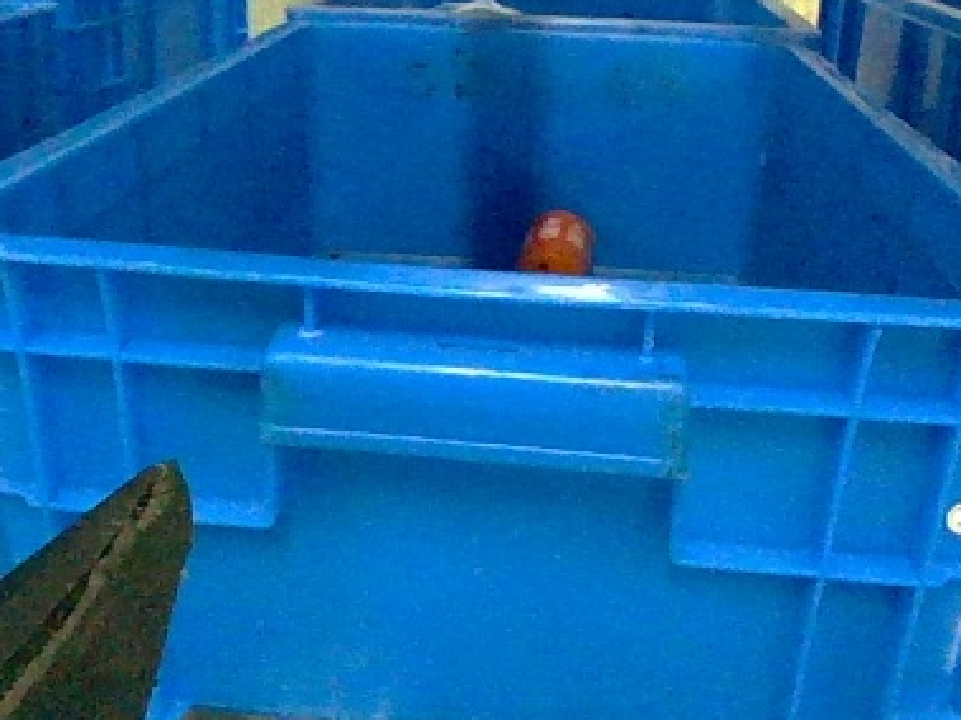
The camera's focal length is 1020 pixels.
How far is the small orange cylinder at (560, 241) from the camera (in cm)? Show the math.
Actual size ≈ 4.3 cm
Edges: (526, 238), (591, 245)
Size in pixels = sqrt((591 - 526)^2 + (245 - 238)^2) = 65 px
Distance from the camera = focal length * actual size / size in pixels = 1020 * 4.3 / 65 = 67.5 cm
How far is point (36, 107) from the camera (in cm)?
70.3
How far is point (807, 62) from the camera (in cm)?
59.7
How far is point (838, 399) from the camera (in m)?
0.254
